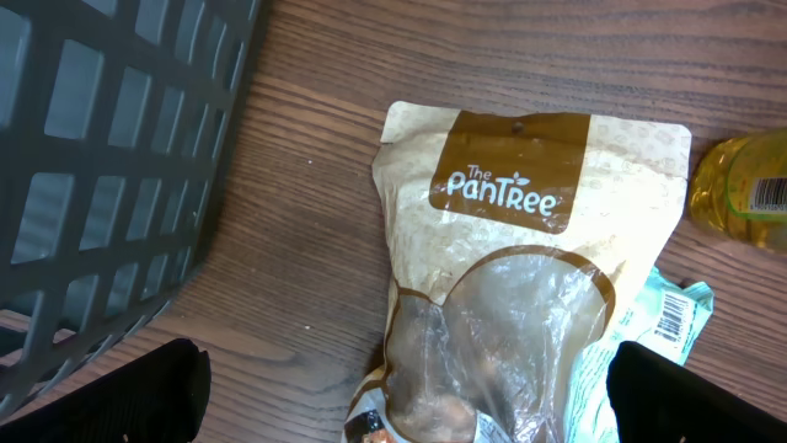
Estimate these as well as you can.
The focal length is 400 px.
Operator: Does the TCP fall short of the brown pouch at <529, 247> after 40 mm along its heading?
Robot: yes
Operator: Determine whether the gripper is lined up with the brown pouch at <529, 247> to a tolerance of 50 mm.
Robot: no
